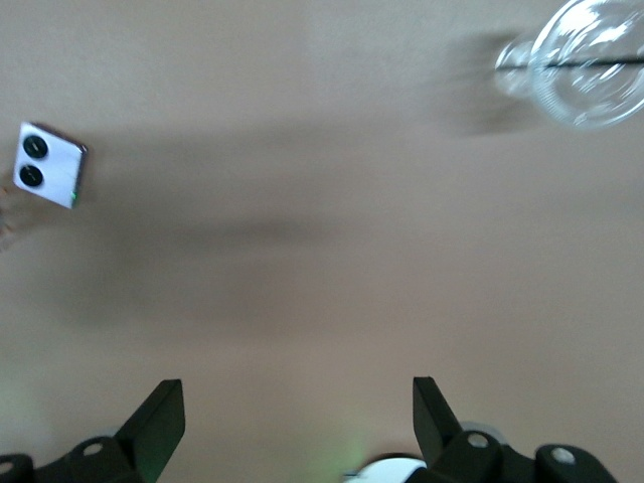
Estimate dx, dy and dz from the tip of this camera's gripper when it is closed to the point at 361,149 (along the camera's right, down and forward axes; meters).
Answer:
(0.054, -0.168, 0.288)

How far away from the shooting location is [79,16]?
423 mm

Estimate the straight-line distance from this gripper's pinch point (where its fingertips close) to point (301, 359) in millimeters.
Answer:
431

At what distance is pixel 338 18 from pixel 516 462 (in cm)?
41.9

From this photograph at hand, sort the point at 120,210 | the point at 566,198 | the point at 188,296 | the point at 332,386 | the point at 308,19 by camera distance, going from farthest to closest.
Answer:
the point at 332,386 > the point at 188,296 > the point at 120,210 > the point at 566,198 > the point at 308,19

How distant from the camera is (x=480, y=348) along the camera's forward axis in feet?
1.782

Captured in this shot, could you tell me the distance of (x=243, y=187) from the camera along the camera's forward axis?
483 mm

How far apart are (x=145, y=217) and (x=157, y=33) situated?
222 mm

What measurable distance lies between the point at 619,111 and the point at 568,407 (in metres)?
0.464

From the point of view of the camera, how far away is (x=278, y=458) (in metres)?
0.670

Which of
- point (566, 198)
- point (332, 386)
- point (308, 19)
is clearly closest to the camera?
point (308, 19)

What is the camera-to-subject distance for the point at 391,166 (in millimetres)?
456

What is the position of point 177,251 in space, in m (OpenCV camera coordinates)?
(-0.199, 0.011, 0.527)

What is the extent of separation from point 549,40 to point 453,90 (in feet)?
0.482

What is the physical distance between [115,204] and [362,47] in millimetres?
366

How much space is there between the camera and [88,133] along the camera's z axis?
475 mm

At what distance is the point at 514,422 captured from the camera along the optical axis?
1.935 feet

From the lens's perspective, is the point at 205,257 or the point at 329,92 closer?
the point at 329,92

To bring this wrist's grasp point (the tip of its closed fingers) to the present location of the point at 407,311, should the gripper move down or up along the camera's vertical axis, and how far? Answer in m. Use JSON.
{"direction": "down", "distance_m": 0.033}

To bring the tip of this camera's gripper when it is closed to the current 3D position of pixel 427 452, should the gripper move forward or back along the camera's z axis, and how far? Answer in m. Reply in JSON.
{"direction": "back", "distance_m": 0.037}

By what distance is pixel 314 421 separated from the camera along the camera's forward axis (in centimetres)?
62.7

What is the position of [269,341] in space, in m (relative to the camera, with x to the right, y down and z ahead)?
(-0.081, 0.145, 0.572)

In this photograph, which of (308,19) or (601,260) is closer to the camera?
(308,19)

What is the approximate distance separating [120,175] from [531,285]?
54.5 cm

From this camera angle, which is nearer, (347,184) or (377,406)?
(347,184)

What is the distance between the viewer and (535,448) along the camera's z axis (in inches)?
23.91

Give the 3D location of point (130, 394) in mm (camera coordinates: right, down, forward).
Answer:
(-323, 253, 642)
